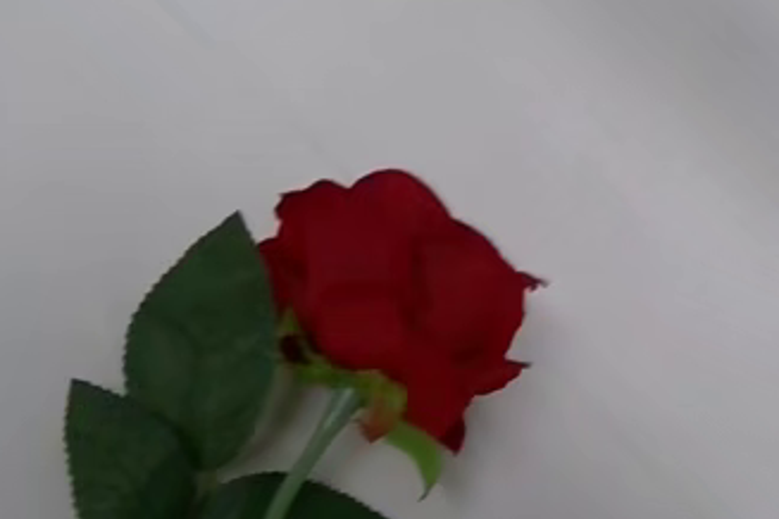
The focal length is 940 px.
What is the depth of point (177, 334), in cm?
26.7
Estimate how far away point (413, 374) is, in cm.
25.3
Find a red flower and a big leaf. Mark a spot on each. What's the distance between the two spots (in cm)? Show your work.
Red flower: at (389, 272), depth: about 25.9 cm
Big leaf: at (208, 346), depth: about 26.6 cm
Offset in the image plane: about 5.6 cm
Depth offset = 26.6 - 25.9 = 0.7 cm
Total distance = sqrt(offset in the image plane^2 + depth offset^2) = sqrt(5.6^2 + 0.7^2) = 5.6 cm
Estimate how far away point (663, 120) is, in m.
0.411
